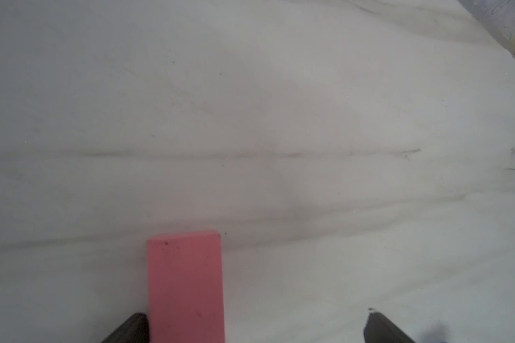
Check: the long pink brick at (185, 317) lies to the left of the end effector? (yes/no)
yes

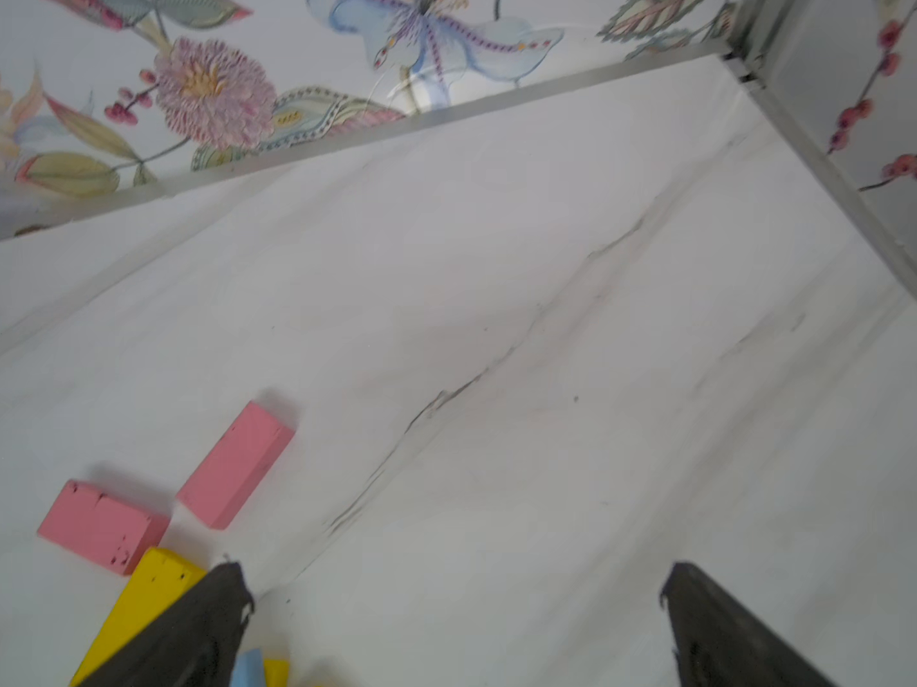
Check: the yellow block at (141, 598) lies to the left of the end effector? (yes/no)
yes

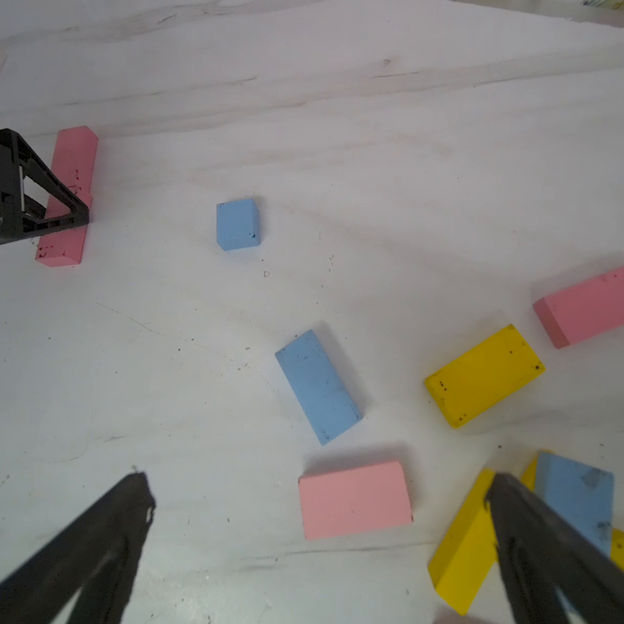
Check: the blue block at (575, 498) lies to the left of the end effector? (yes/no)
no

